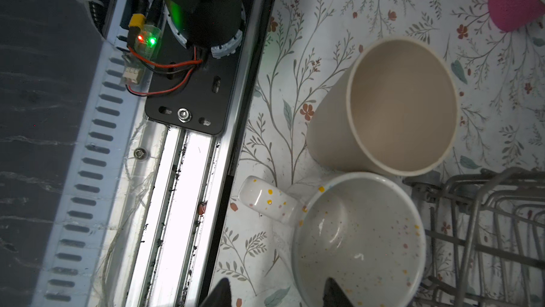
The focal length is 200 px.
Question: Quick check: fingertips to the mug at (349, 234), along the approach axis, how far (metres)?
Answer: 0.095 metres.

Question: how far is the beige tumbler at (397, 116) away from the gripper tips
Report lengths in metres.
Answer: 0.150 metres.

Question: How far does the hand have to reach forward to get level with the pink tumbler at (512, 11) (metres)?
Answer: 0.251 metres.

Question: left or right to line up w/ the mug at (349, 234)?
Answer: Right.

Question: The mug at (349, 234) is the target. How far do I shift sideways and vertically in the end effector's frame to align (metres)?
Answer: Right 0.075 metres / down 0.057 metres.

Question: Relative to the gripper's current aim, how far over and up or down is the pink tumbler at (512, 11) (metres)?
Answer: Right 0.302 metres / up 0.143 metres.

